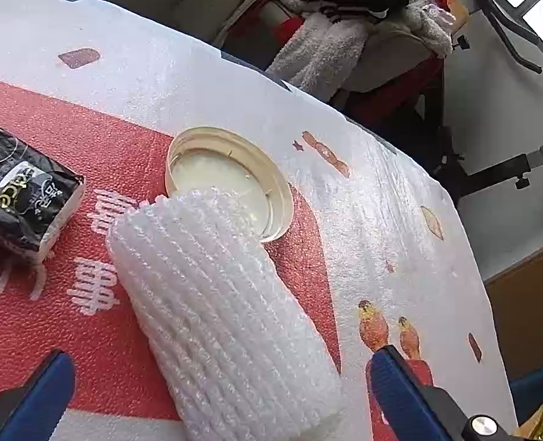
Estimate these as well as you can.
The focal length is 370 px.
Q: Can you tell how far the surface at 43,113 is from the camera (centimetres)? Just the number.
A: 18.3
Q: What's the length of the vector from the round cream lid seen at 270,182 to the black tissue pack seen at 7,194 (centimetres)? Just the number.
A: 17.1
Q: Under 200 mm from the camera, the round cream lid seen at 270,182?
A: nope
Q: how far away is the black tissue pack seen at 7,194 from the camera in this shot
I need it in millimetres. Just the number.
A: 128
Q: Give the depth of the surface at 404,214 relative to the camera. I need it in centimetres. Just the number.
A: 39.4
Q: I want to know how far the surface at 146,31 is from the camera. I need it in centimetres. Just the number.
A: 29.9
